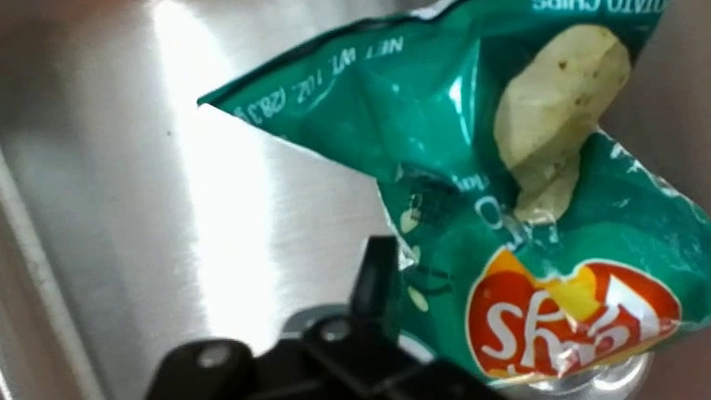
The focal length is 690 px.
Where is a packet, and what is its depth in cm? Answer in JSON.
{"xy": [566, 262], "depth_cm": 16.5}
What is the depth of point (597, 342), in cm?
16.4
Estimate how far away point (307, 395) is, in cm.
10.5
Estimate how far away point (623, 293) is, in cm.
16.4
